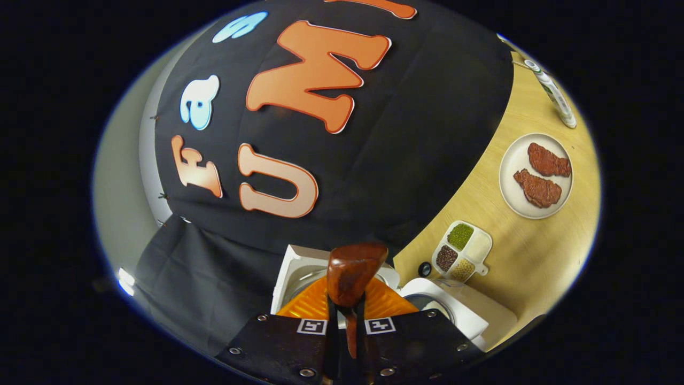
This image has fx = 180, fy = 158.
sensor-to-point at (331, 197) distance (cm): 54
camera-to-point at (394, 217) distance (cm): 57
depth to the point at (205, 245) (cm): 61
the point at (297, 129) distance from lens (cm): 41
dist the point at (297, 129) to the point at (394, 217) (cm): 44
